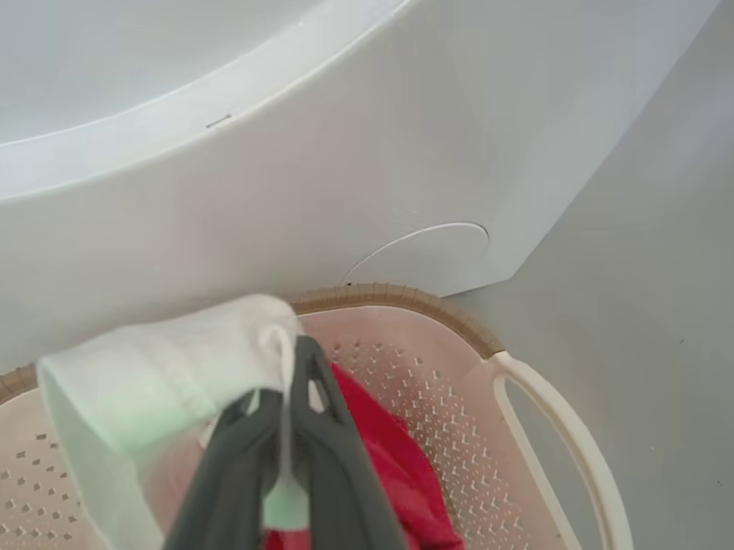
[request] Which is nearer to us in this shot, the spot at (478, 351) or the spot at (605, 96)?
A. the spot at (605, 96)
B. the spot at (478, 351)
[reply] A.
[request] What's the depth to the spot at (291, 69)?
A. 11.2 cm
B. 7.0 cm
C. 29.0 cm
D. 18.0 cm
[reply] D.
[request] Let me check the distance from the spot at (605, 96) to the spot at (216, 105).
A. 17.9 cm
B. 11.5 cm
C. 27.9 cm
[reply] A.
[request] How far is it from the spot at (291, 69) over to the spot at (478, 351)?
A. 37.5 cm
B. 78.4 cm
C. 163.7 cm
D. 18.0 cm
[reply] D.
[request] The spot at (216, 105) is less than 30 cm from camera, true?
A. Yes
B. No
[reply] A.
